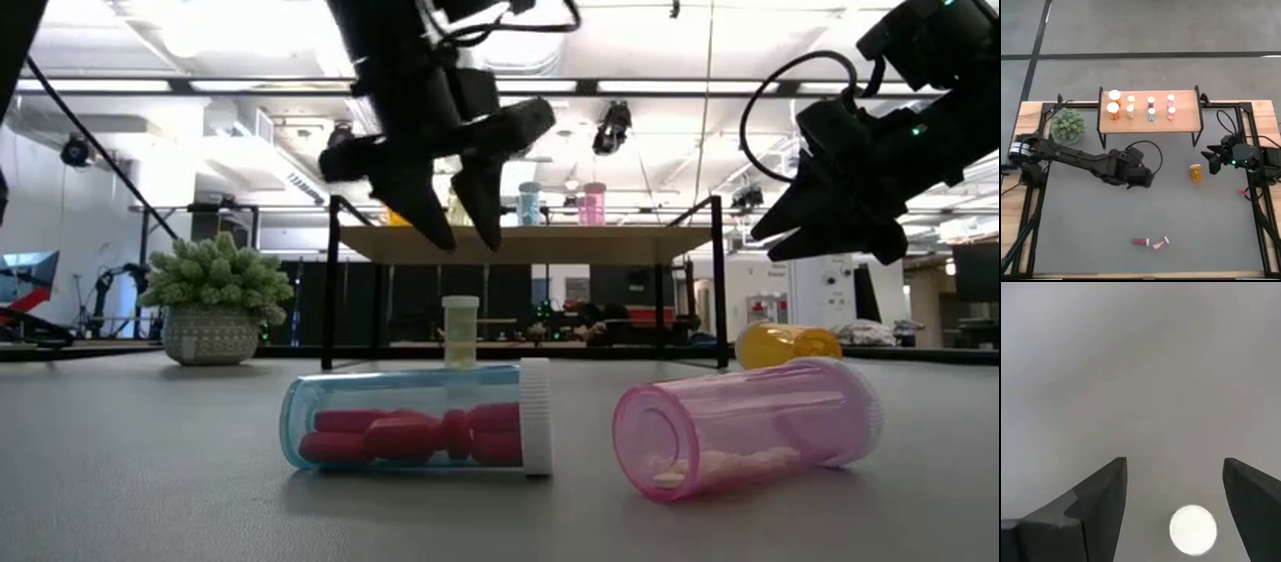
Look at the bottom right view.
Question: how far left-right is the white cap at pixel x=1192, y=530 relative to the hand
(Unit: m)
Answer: Right by 0.012 m

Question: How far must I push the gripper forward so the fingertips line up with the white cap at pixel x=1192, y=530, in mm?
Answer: Roughly 15 mm

